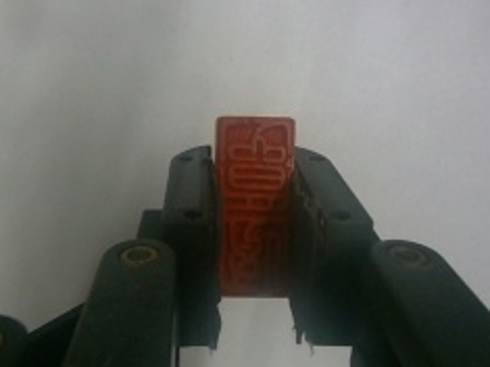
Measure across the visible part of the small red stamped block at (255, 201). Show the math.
Real size: about 3.5 cm
Opposite edges: (255, 117), (255, 295)
Apparent size = 295 - 117 = 178 px
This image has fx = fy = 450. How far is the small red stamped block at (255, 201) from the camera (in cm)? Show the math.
Depth = focal length * real size / apparent size = 450 * 3.5 / 178 = 8.8 cm
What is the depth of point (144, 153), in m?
0.170
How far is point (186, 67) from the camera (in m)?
0.171
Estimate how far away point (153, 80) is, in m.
0.171
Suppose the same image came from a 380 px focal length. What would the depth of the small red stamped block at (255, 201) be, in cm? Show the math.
Depth = focal length * real size / apparent size = 380 * 3.5 / 178 = 7.5 cm
